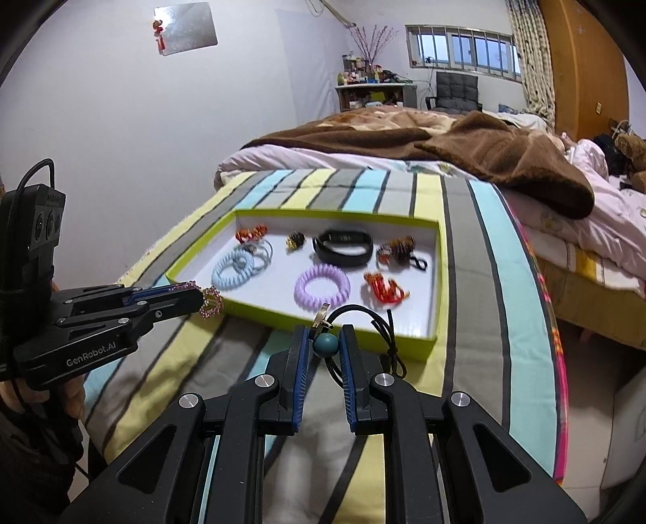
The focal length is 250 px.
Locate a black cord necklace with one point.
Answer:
[379,322]

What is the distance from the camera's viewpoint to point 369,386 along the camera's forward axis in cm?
7.6

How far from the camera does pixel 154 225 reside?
3.753 feet

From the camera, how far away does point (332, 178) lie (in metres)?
0.434

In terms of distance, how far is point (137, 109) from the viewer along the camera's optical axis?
801mm

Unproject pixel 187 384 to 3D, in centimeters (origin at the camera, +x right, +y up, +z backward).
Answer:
(-11.8, -10.0, -17.9)

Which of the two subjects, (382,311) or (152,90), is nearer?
(382,311)

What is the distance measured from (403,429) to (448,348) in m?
0.142

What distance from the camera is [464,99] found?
1.644 metres

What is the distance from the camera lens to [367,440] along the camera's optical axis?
0.134 m

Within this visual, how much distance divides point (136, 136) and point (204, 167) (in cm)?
48.9

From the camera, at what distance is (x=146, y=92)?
2.595ft

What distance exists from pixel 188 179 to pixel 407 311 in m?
1.450

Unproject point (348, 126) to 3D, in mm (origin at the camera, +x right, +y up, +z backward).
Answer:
(105, 554, -834)

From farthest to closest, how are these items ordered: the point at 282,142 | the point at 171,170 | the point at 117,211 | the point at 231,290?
the point at 171,170, the point at 117,211, the point at 282,142, the point at 231,290

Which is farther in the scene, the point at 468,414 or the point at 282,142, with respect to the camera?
the point at 282,142

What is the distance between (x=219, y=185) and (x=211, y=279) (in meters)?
0.695

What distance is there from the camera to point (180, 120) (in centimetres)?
103.8
